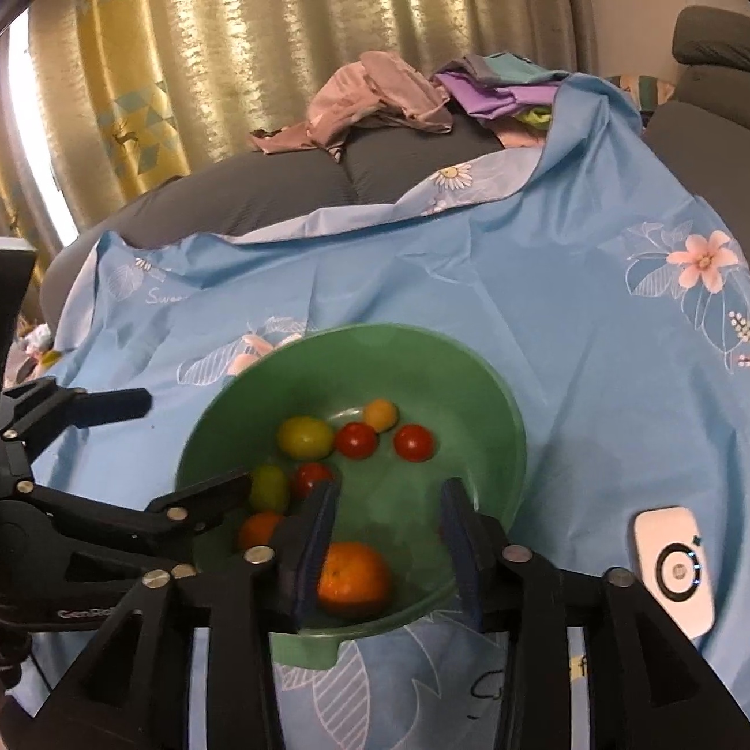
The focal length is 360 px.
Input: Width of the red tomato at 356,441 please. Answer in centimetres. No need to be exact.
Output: Approx. 3 centimetres.
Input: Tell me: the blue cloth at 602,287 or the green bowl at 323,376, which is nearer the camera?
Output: The green bowl.
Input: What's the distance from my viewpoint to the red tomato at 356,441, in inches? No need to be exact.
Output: Approx. 10 inches.
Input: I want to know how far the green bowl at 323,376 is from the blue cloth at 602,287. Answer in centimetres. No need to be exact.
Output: Approx. 37 centimetres.
